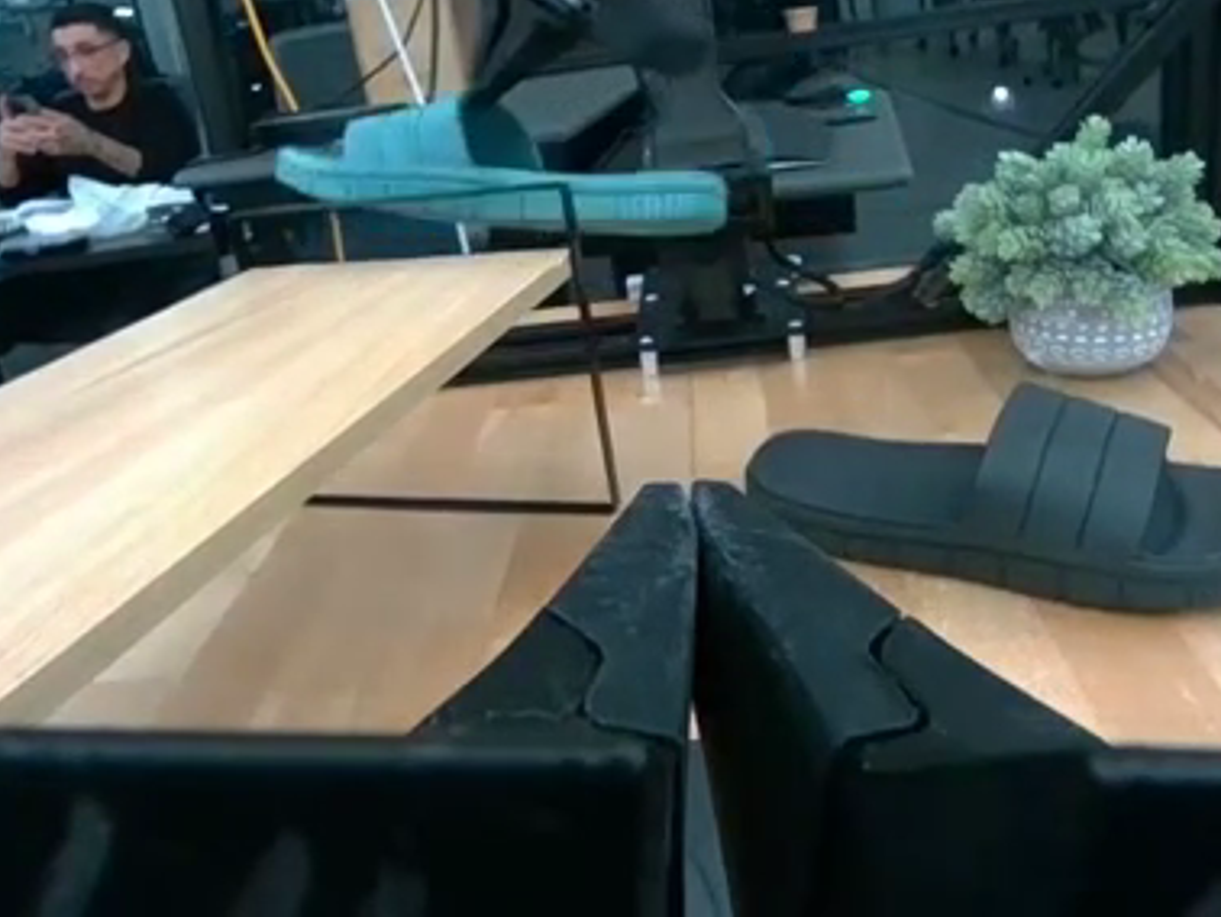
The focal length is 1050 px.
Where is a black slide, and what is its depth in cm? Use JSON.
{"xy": [1054, 511], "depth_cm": 42.4}
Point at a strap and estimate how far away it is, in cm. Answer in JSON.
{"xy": [1077, 453], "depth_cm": 43.6}
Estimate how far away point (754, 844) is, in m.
0.076
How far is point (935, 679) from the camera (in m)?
0.064
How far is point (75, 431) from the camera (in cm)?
36.7
